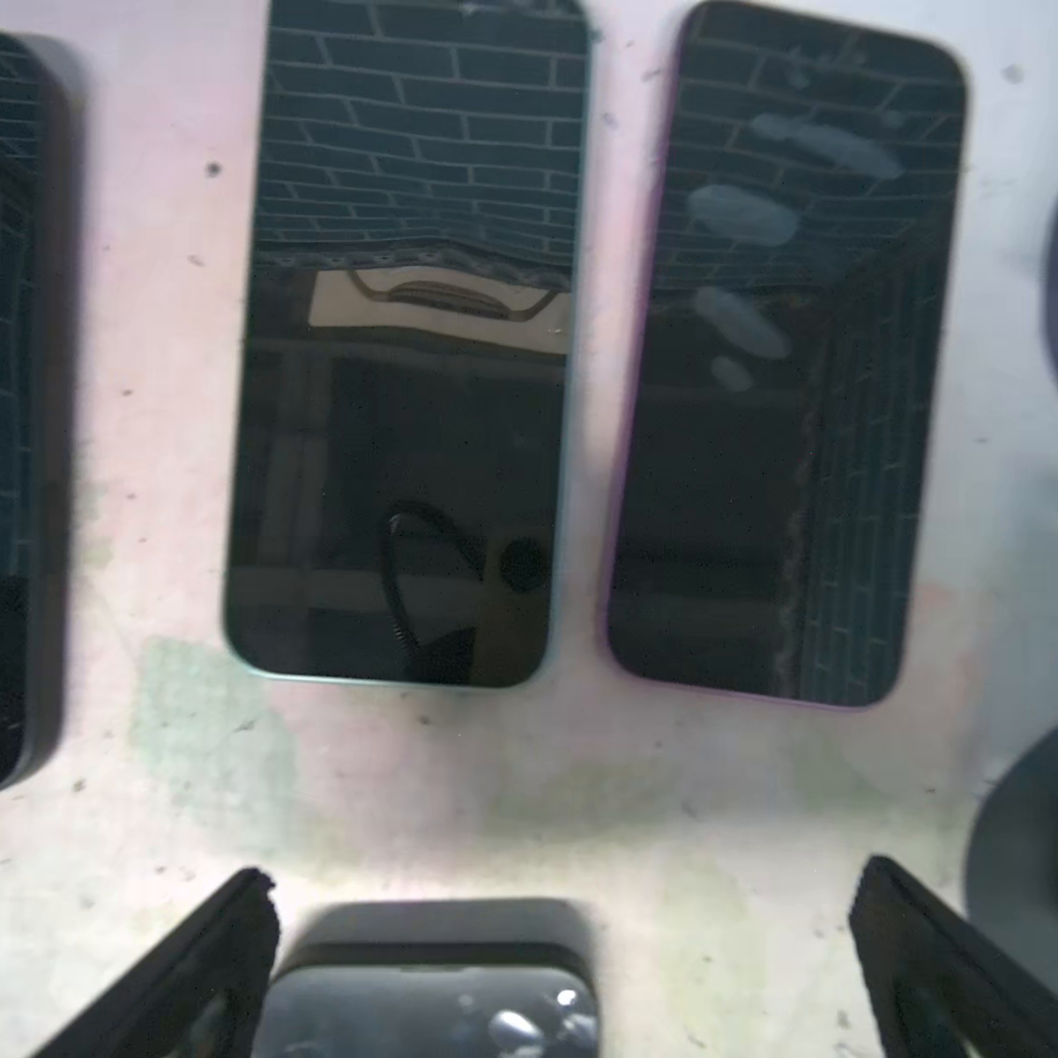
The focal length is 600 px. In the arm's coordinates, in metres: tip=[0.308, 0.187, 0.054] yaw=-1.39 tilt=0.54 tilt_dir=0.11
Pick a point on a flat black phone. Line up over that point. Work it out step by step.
Flat black phone: at (429, 979)
Going straight down, the gripper lands at: (539, 801)
Error right in the picture ~ -0.024 m
Error up in the picture ~ -0.031 m
Picture right, in the arm's axes = (cos(yaw), sin(yaw)) = (cos(-1.39), sin(-1.39)) = (0.180, -0.984)
Picture up, in the arm's axes = (-sin(yaw), cos(yaw)) = (0.984, 0.180)
Move = error right * picture right + error up * picture up = -0.024 * (0.180, -0.984) + (-0.031) * (0.984, 0.180) = (-0.035, 0.018) m
Goal = tip + move = (0.308, 0.187) + (-0.035, 0.018) = (0.273, 0.205) m
Length of the move = sqrt((-0.035)**2 + 0.018**2) = 0.039 m
Lined up before the move (within 0.02 m)? 0.039 >= 0.02, so no
